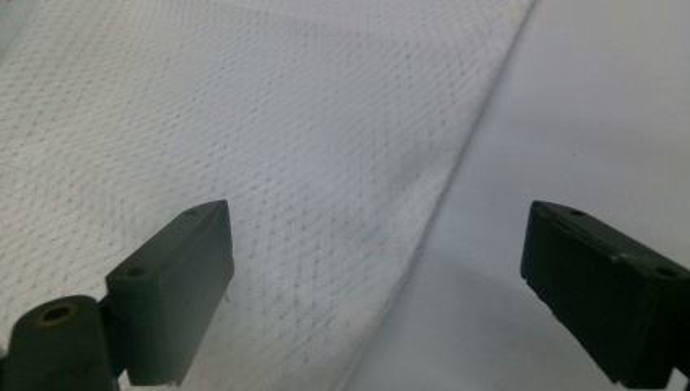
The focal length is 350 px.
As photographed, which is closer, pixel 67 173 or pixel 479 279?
pixel 479 279

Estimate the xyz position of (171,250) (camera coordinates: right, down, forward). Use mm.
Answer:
(-36, 11, 74)

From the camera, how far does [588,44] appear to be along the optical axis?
0.172 meters

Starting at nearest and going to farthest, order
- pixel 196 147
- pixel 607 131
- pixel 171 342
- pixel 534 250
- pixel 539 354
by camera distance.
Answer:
pixel 171 342 → pixel 534 250 → pixel 539 354 → pixel 607 131 → pixel 196 147

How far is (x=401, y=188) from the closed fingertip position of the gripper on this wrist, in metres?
0.042

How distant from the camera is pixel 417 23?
0.643 ft

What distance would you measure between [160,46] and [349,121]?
5.58 inches

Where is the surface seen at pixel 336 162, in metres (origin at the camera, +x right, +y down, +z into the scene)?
(-0.003, -0.016, 0.161)

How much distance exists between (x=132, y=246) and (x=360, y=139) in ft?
0.369

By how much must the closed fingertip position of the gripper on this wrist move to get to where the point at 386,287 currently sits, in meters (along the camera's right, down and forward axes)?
(0.007, 0.026, 0.020)

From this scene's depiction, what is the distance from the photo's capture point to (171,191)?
168 mm

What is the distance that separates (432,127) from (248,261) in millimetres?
100

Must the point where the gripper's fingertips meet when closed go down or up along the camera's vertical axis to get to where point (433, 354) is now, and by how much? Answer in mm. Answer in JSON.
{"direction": "down", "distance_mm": 45}

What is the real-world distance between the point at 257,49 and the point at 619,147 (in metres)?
0.187

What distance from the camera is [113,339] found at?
6.5 cm

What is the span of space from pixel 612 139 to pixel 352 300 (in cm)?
12.7

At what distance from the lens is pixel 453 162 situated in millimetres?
152

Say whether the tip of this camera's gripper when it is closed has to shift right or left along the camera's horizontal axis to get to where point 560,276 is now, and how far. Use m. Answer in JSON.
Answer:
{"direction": "right", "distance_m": 0.042}

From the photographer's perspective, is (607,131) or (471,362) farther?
(607,131)

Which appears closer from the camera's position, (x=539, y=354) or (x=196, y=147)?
(x=539, y=354)

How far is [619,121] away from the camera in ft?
0.491

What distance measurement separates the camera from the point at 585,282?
0.076 metres

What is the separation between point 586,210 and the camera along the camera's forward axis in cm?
13.3

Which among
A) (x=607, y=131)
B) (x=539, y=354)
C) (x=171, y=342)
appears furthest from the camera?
(x=607, y=131)

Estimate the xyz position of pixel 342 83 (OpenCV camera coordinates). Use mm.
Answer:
(-1, -58, 183)

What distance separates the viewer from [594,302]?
2.91 inches

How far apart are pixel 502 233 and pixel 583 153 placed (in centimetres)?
5.2
